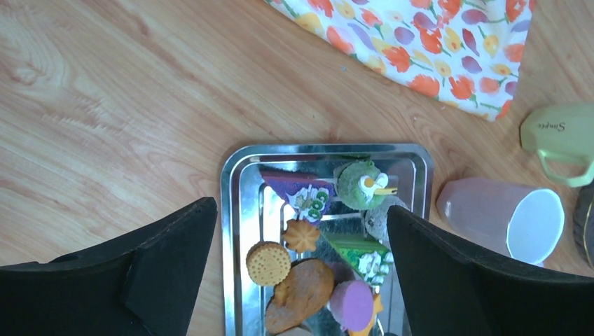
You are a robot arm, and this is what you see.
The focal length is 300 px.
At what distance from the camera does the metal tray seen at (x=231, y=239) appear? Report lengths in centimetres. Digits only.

31.9

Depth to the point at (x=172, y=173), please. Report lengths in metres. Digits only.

0.294

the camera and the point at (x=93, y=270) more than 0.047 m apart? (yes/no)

yes

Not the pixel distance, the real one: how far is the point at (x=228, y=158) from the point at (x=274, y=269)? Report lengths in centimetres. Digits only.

13.0

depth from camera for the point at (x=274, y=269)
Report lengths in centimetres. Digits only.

33.0

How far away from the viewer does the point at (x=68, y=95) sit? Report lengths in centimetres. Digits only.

25.8

